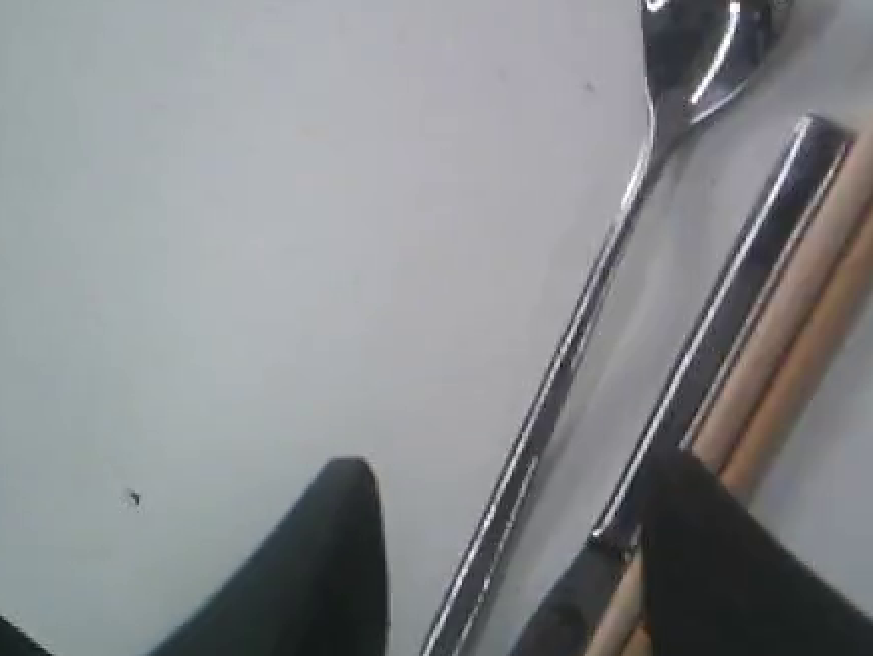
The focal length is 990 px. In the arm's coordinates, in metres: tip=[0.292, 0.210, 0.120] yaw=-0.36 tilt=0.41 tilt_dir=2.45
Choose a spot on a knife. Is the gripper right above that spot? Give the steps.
Knife: pixel (712, 348)
Spot straight below the gripper: (679, 355)
Gap right in the image ≈ 0.007 m
Gap up in the image ≈ 0.003 m
Image right, in the arm's axes = (cos(yaw), sin(yaw)) = (cos(-0.36), sin(-0.36)) = (0.936, -0.352)
Image up, in the arm's axes = (-sin(yaw), cos(yaw)) = (0.352, 0.936)
Move = gap right · image right + gap up · image up = 0.007 · (0.936, -0.352) + 0.003 · (0.352, 0.936) = (0.008, 0.000) m
Target = tip + move = (0.292, 0.210) + (0.008, 0.000) = (0.300, 0.210) m
Distance to move = √(0.008² + 0.000²) = 0.008 m
Lined up (within 0.02 m)? 0.008 < 0.02, so yes
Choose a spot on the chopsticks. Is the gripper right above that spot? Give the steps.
Chopsticks: pixel (869, 229)
Spot straight below the gripper: (679, 355)
Gap right in the image ≈ 0.038 m
Gap up in the image ≈ 0.032 m
Image right, in the arm's axes = (cos(yaw), sin(yaw)) = (cos(-0.36), sin(-0.36)) = (0.936, -0.352)
Image up, in the arm's axes = (-sin(yaw), cos(yaw)) = (0.352, 0.936)
Move = gap right · image right + gap up · image up = 0.038 · (0.936, -0.352) + 0.032 · (0.352, 0.936) = (0.047, 0.017) m
Target = tip + move = (0.292, 0.210) + (0.047, 0.017) = (0.339, 0.227) m
Distance to move = √(0.047² + 0.017²) = 0.050 m
Lined up (within 0.02 m)? 0.050 ≥ 0.02, so no
